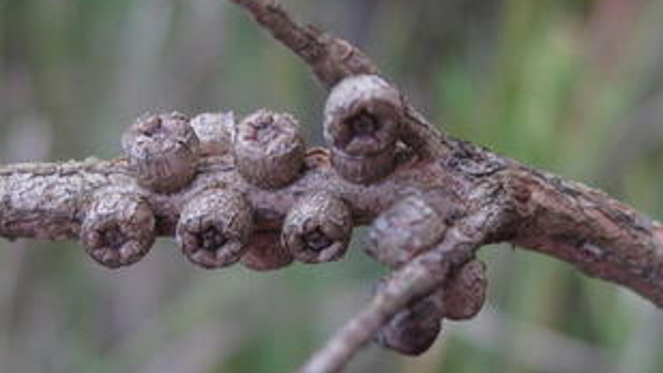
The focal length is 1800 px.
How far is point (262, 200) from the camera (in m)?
0.127
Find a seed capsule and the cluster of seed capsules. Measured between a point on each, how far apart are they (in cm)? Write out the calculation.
Seed capsule: at (363, 116), depth ~ 12.1 cm
Cluster of seed capsules: at (305, 217), depth ~ 12.3 cm
Gap across the image ~ 0.8 cm
Depth gap = 12.3 - 12.1 = 0.2 cm
Distance = sqrt(gap across the image**2 + depth gap**2) = sqrt(0.8**2 + 0.2**2) = 0.8 cm
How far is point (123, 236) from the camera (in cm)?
12.3
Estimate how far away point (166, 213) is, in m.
0.127
